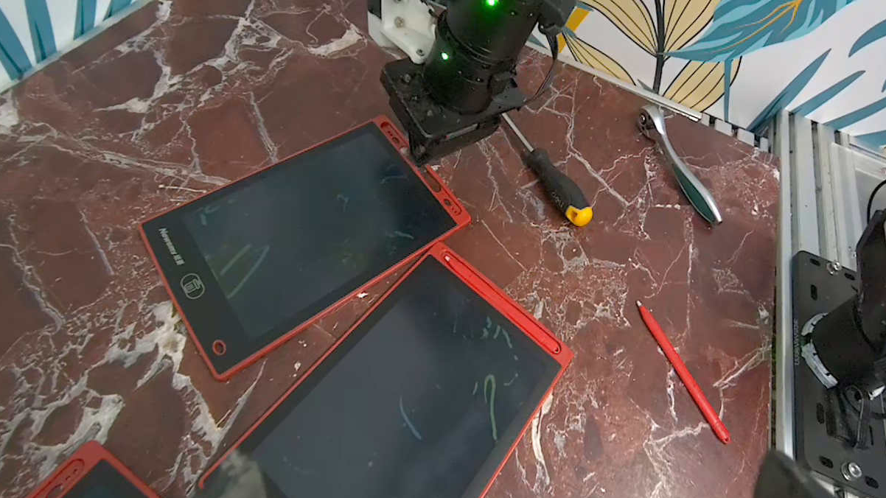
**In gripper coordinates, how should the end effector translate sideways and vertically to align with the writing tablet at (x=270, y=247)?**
Left by 19.1 cm; down by 13.0 cm.

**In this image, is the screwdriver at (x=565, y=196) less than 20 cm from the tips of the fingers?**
No.

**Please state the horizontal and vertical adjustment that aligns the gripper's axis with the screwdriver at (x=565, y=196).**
Right by 5.4 cm; down by 12.4 cm.

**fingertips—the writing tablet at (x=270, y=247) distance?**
About 36.0 cm.

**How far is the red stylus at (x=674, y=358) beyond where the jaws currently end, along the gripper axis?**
About 24.7 cm.

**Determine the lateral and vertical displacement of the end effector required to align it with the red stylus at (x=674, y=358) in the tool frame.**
Right by 13.8 cm; down by 21.4 cm.

